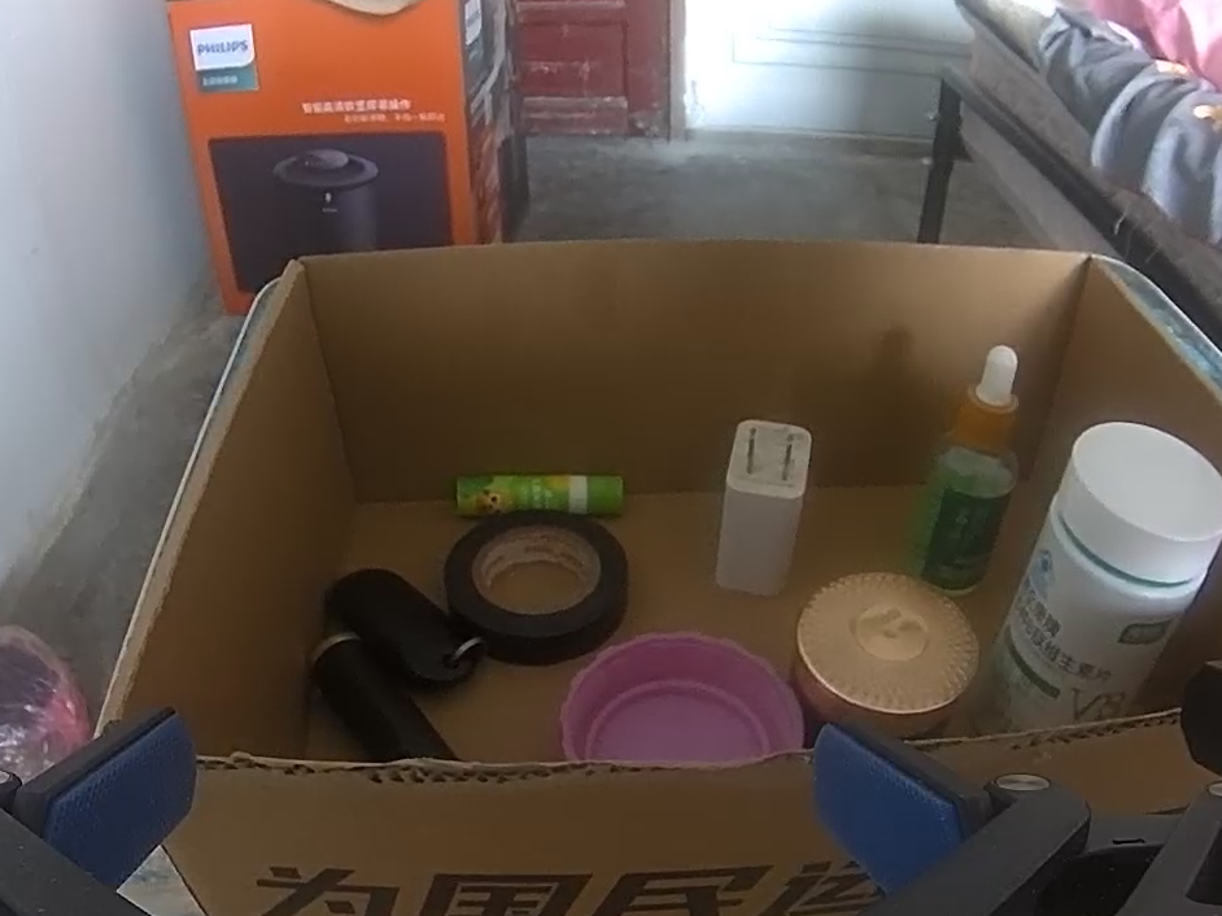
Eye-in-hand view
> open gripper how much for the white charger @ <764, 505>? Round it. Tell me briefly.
My estimate is 3 cm.
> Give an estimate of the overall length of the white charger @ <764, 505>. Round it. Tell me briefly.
Roughly 6 cm.
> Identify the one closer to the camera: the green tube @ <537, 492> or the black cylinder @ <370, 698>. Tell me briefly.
That's the black cylinder.
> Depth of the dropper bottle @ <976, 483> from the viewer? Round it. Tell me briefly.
About 30 cm from the camera.
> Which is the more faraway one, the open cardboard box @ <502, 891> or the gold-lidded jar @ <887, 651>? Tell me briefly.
I think the gold-lidded jar.
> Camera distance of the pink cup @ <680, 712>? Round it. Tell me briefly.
Depth: 29 cm.
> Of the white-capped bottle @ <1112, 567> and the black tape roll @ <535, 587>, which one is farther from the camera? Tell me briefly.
The black tape roll is the farther one.
